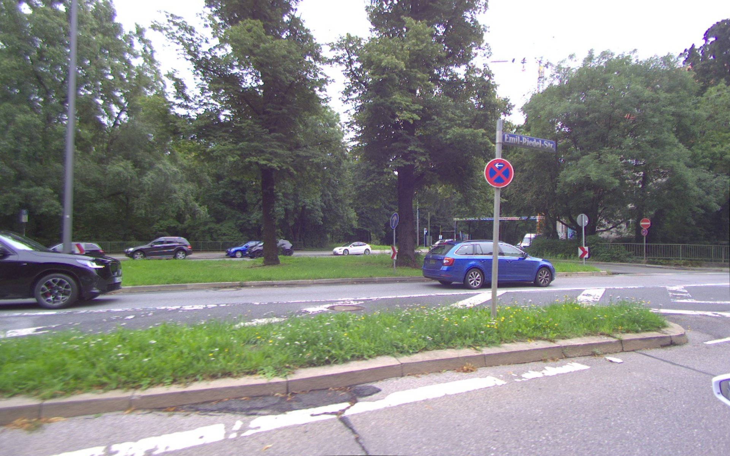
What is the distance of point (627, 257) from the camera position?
2388 centimetres

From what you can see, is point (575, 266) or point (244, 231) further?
point (244, 231)

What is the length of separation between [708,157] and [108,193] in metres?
49.8

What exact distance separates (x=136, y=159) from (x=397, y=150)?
101ft

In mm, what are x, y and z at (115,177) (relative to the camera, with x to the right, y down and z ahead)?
(-21393, -4321, 31772)

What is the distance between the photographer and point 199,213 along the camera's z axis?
1435 inches

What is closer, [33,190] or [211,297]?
[211,297]

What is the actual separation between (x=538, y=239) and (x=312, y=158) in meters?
22.4

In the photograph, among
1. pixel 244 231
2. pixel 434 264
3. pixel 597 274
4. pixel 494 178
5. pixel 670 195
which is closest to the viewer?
pixel 494 178

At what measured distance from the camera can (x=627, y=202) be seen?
25.4m

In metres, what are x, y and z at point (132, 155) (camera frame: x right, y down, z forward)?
(-22.02, -6.77, 35.11)

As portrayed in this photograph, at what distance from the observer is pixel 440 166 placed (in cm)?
1780

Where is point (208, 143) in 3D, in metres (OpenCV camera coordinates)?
(-6.78, -3.56, 15.88)

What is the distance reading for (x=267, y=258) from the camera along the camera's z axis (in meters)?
18.1

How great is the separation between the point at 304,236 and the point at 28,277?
39926 millimetres

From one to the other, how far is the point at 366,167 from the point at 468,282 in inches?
276

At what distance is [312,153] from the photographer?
54.0ft

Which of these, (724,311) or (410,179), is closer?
(724,311)

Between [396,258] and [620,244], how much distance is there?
1661 centimetres

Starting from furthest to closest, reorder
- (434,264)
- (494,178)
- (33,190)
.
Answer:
(33,190), (434,264), (494,178)

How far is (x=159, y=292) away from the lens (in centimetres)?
1000

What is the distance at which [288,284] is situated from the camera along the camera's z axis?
39.8 feet

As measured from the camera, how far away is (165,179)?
33108 mm
